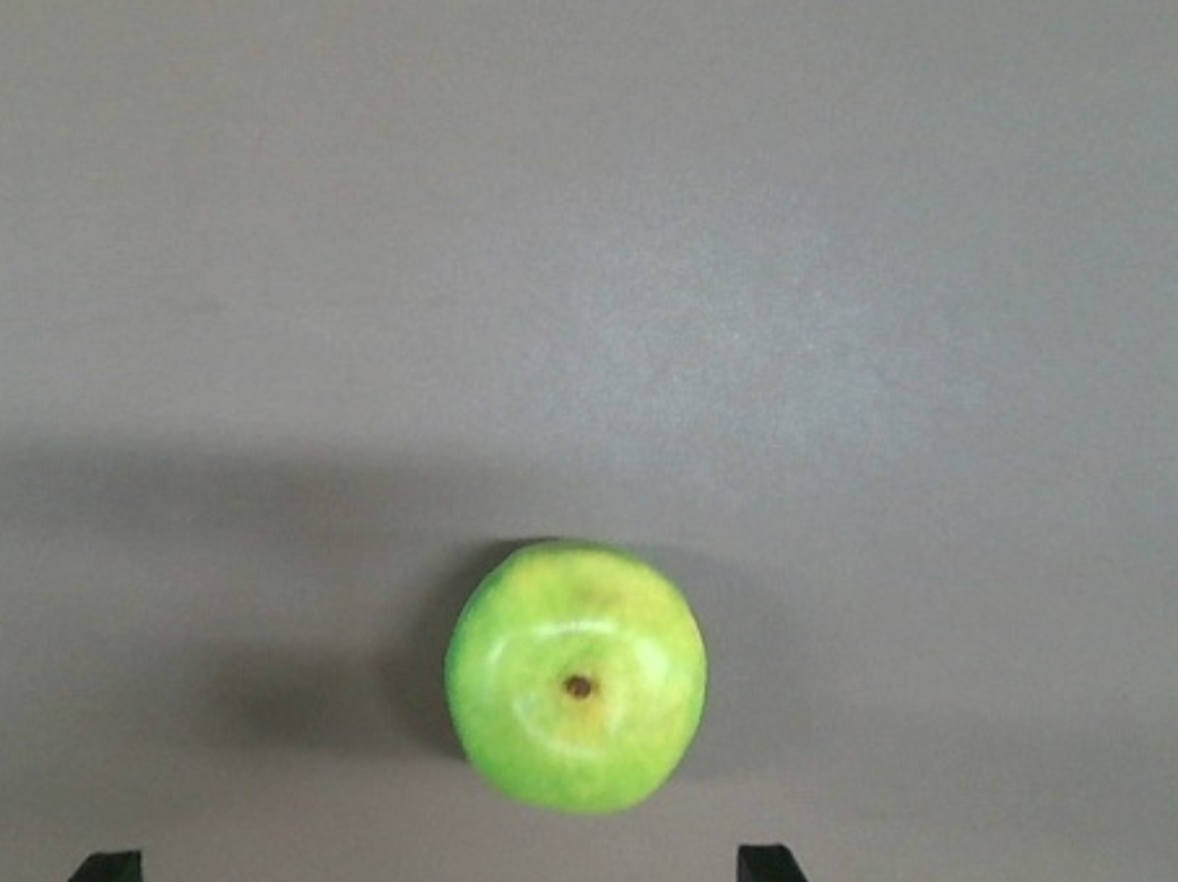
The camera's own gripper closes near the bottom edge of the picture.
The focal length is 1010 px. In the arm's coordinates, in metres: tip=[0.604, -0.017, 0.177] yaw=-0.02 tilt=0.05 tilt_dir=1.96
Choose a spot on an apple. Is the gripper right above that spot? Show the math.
Apple: pixel (573, 664)
Where the gripper would land: (474, 686)
Error right in the image ≈ 0.027 m
Error up in the image ≈ 0.007 m
Image right, in the arm's axes = (cos(yaw), sin(yaw)) = (cos(-0.02), sin(-0.02)) = (1.000, -0.020)
Image up, in the arm's axes = (-sin(yaw), cos(yaw)) = (0.020, 1.000)
Move = error right * image right + error up * image up = 0.027 * (1.000, -0.020) + 0.007 * (0.020, 1.000) = (0.027, 0.006) m
Goal = tip + move = (0.604, -0.017) + (0.027, 0.006) = (0.631, -0.011) m
Length of the move = sqrt(0.027^2 + 0.006^2) = 0.028 m
Lined up (within 0.02 m)? 0.028 >= 0.02, so no
